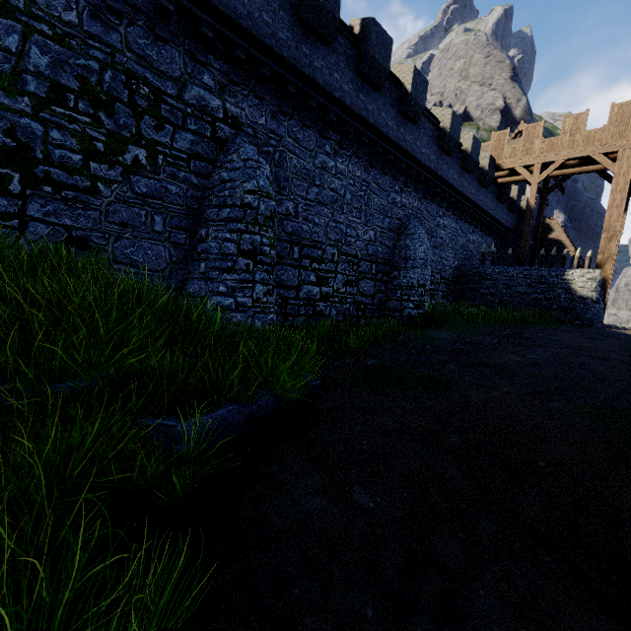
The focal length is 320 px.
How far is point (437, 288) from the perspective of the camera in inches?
803

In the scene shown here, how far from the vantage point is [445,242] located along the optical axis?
20188 millimetres

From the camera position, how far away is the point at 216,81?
8.95 meters

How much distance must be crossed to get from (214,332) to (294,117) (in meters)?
9.36

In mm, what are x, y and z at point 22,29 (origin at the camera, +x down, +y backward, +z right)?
(-5660, -6234, -5796)

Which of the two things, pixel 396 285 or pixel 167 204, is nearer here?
pixel 167 204

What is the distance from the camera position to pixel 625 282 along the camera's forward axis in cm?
5572

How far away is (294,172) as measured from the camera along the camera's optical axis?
37.0 ft

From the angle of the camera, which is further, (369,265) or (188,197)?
(369,265)

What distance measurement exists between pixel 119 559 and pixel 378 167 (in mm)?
15429

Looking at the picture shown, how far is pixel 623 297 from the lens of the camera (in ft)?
183

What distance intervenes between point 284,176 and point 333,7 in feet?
17.7

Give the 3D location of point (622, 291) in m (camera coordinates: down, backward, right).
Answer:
(-4.31, -56.34, 54.85)

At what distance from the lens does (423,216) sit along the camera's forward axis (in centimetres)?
1786

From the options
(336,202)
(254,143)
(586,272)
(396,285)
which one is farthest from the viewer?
(586,272)

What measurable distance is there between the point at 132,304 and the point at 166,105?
6986 millimetres

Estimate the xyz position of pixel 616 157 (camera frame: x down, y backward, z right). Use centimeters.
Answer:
(-910, -1814, 1732)

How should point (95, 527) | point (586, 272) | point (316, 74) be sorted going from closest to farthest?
point (95, 527) → point (316, 74) → point (586, 272)

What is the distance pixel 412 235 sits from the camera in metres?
16.3

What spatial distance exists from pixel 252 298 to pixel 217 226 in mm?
2257

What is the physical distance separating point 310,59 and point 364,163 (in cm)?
444

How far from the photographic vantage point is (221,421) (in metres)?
4.10

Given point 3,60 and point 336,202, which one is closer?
point 3,60
